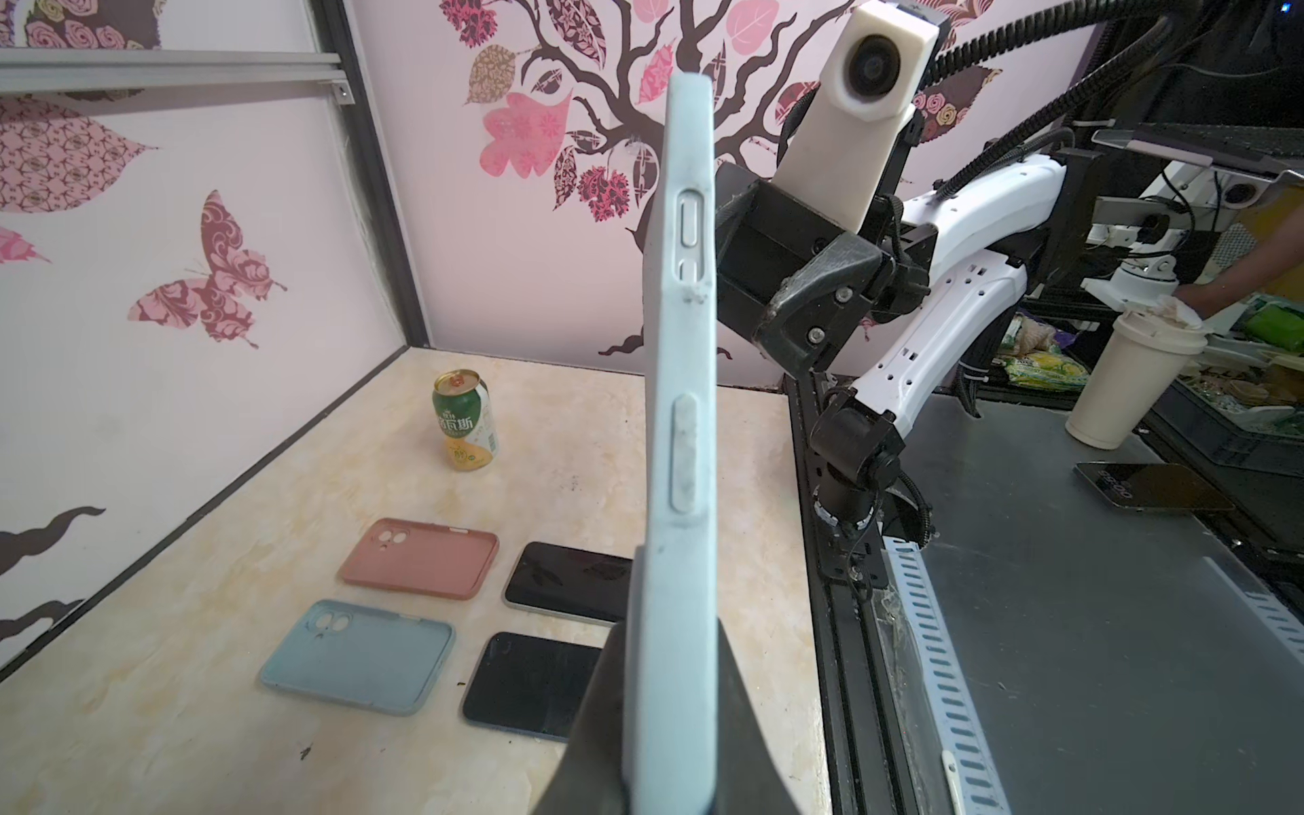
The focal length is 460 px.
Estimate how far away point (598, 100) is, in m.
0.686
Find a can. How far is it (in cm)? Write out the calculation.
Location: (459, 397)
Edge pixels: (455, 370), (474, 468)
Size in the image = sqrt((474 - 455)^2 + (468 - 370)^2) = 100 px
Physical size ≈ 12.4 cm
Depth = focal length * physical size / size in the image = 460 * 12.4 / 100 = 57.0 cm
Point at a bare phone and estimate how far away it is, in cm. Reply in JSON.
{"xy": [572, 584], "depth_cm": 47.7}
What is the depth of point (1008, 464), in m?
0.655
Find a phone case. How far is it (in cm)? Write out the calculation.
Location: (428, 558)
Edge pixels: (354, 549), (488, 567)
Size in the image = sqrt((488 - 354)^2 + (567 - 549)^2) = 135 px
Physical size ≈ 15.4 cm
Depth = focal length * physical size / size in the image = 460 * 15.4 / 135 = 52.5 cm
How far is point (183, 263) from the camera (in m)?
0.556
